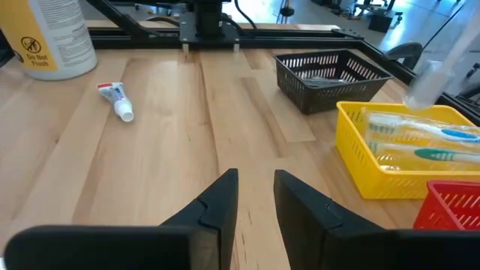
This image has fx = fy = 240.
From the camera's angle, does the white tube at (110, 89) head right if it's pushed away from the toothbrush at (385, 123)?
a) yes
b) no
b
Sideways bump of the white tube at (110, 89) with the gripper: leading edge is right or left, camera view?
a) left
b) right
a
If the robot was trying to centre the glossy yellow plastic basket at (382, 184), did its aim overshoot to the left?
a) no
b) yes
b
